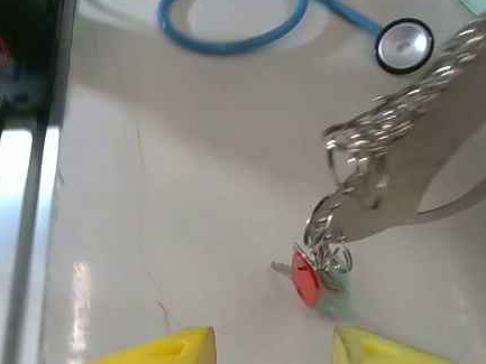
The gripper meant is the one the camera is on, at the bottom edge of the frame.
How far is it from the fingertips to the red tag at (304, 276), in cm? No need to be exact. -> approximately 15 centimeters
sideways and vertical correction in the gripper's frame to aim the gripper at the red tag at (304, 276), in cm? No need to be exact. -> right 2 centimeters; down 8 centimeters
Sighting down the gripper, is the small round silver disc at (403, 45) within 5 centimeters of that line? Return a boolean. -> false
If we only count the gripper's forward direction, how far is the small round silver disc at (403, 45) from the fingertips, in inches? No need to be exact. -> approximately 12 inches
